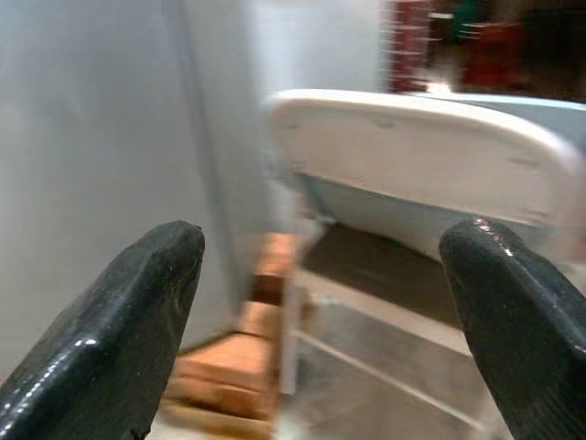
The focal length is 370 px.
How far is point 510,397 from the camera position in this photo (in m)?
0.073

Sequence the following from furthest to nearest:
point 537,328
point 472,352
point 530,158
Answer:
point 530,158
point 472,352
point 537,328

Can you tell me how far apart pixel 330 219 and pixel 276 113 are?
330mm

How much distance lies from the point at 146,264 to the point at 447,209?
481 millimetres

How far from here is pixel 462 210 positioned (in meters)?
0.471

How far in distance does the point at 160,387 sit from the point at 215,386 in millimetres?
838

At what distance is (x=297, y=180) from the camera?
0.643 metres

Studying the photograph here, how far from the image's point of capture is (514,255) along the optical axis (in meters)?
0.074

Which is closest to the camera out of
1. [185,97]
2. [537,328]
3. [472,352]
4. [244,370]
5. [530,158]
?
[537,328]

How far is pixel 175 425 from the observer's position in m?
0.864

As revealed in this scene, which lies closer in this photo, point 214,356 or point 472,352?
point 472,352

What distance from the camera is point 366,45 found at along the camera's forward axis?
34.15 inches

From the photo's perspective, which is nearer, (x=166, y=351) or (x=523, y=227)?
(x=166, y=351)

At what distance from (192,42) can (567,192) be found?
1.644 feet

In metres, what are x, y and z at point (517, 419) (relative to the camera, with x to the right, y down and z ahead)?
(0.043, 0.039, 0.071)

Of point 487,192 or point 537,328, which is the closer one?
point 537,328

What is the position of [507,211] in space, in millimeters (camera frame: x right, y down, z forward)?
(250, -5, 432)

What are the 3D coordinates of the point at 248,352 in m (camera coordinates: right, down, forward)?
(-0.095, 0.295, 0.804)

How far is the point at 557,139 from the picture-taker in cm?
35.4

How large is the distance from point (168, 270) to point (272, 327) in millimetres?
810

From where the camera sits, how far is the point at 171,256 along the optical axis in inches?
3.07

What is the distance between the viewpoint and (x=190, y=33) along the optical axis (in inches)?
20.71

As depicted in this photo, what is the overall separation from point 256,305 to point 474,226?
0.840 meters
